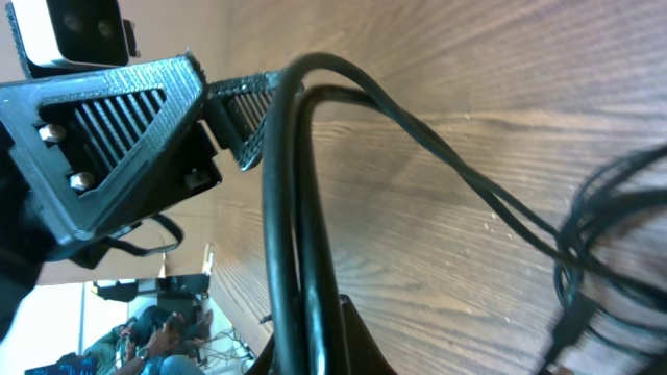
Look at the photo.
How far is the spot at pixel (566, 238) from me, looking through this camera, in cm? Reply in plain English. Relative to the camera, the spot at pixel (566, 238) sits at a depth of 23.1 centimeters.
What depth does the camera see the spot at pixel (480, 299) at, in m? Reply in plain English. Along the camera's viewing axis, the spot at pixel (480, 299) is 0.279 meters out.
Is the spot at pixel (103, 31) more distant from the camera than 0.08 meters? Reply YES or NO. YES
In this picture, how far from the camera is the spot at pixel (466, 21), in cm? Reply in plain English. The camera is separated from the spot at pixel (466, 21) by 30.1 centimeters.
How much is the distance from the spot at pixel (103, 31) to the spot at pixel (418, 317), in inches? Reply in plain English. distance from the spot at pixel (103, 31) to the spot at pixel (418, 317) is roughly 13.2 inches
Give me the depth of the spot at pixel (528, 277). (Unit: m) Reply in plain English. Looking through the camera, the spot at pixel (528, 277) is about 0.250 meters away.
